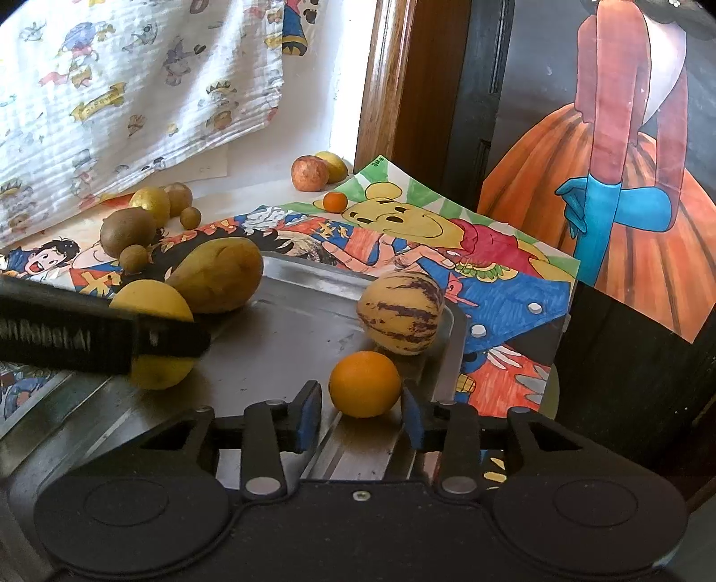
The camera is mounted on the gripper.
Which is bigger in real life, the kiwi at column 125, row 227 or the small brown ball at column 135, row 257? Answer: The kiwi.
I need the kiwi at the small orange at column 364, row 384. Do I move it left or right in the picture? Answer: Right.
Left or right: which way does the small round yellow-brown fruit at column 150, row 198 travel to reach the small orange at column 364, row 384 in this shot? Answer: Right.
